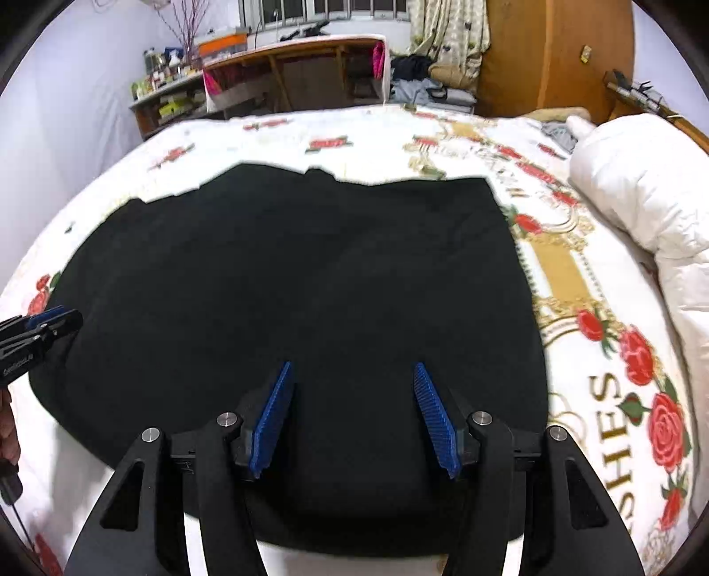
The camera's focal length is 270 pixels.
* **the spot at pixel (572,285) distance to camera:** 27.1 cm
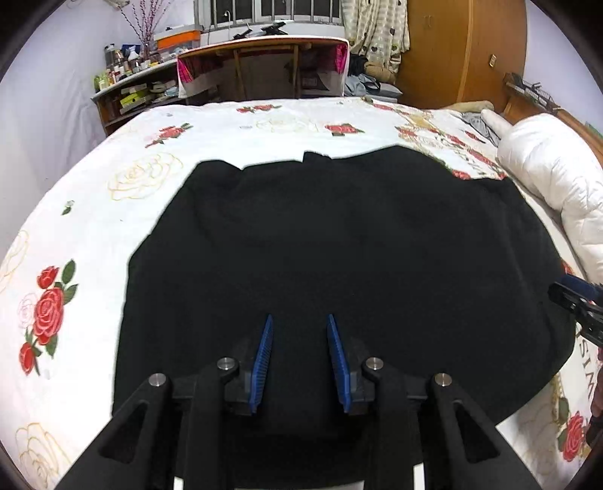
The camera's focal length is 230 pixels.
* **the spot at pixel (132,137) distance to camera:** 51.6 cm
